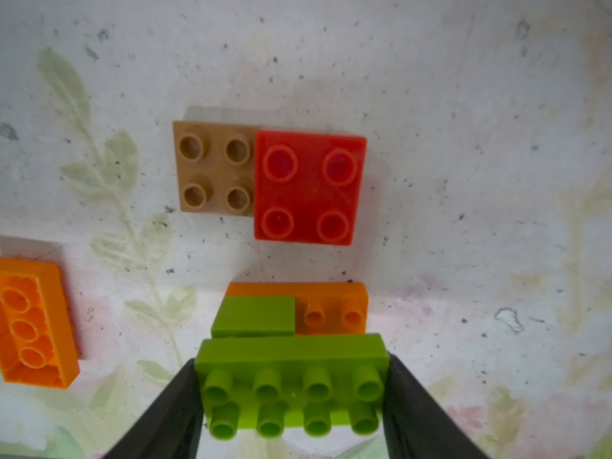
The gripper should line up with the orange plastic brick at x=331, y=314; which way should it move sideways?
Right.
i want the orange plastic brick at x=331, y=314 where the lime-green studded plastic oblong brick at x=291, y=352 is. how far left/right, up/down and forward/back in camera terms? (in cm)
Left: 1.8 cm / down: 0.3 cm / back: 2.9 cm.
